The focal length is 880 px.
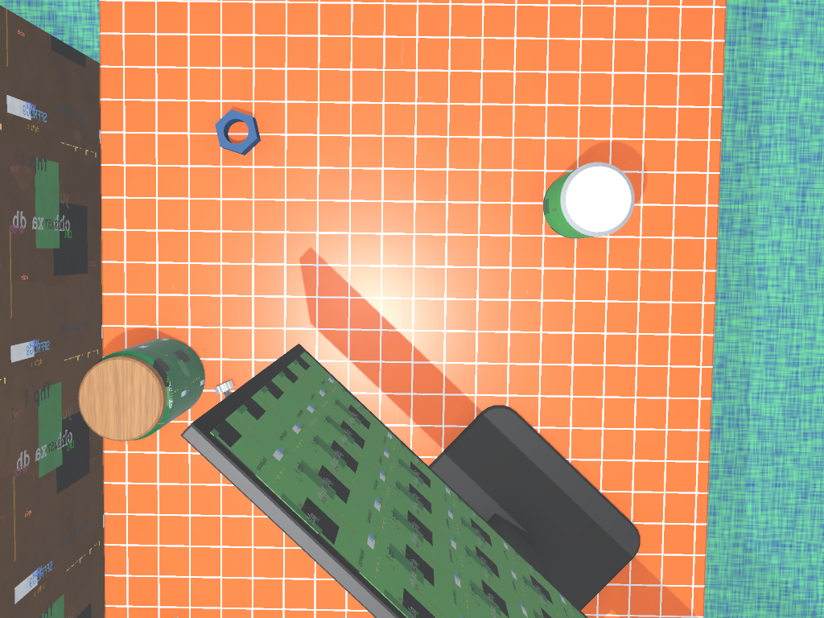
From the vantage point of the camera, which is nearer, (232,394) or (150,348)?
(232,394)

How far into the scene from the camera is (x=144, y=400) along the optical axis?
772 mm

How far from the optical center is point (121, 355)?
0.786 metres

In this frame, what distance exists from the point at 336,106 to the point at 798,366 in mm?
1307

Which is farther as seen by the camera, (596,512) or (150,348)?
(596,512)

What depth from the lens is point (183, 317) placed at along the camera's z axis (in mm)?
911

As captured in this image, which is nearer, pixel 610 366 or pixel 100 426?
pixel 100 426

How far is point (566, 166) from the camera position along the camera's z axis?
2.941 ft

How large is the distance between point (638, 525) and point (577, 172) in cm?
38.6

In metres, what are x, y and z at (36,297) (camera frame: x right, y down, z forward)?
(-0.610, -0.019, 1.426)

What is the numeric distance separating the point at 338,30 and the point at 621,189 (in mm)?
335

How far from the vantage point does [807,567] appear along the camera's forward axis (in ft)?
6.028

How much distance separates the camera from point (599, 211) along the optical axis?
77.8 centimetres

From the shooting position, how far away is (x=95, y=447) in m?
1.695

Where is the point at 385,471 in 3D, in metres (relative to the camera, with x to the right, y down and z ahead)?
(-0.019, 0.117, 0.631)

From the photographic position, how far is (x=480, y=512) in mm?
911

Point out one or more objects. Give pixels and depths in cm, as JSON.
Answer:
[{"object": "can", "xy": [589, 201], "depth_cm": 77.7}, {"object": "jar", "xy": [141, 389], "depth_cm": 77.1}]

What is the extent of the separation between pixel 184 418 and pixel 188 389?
8.4 cm
